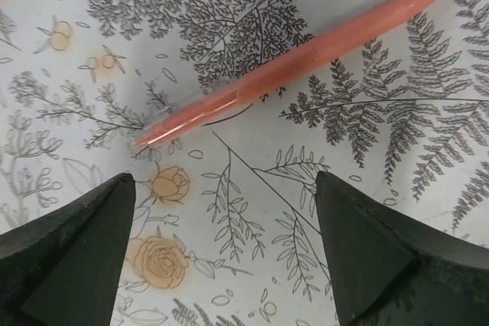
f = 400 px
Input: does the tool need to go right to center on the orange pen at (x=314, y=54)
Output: Yes.
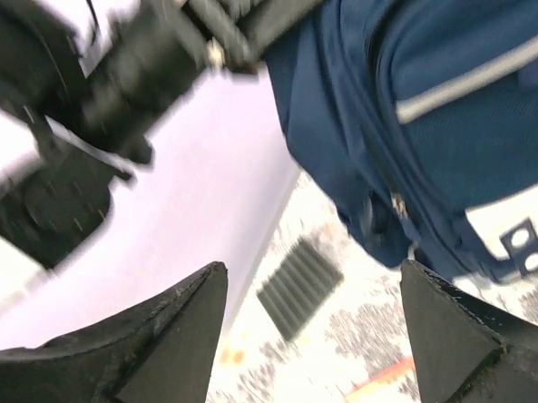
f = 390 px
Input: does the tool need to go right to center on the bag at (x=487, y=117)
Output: Yes.
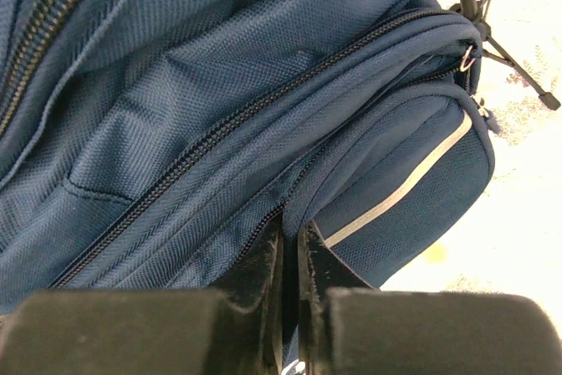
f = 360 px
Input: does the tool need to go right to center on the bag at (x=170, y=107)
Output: No.
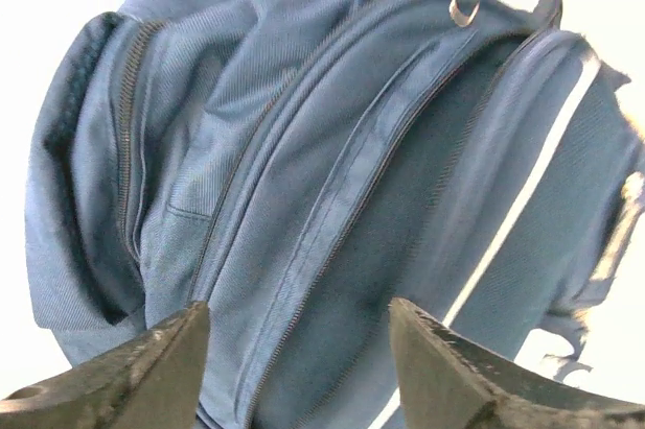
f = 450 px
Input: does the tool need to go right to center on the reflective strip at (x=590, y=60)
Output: Yes.
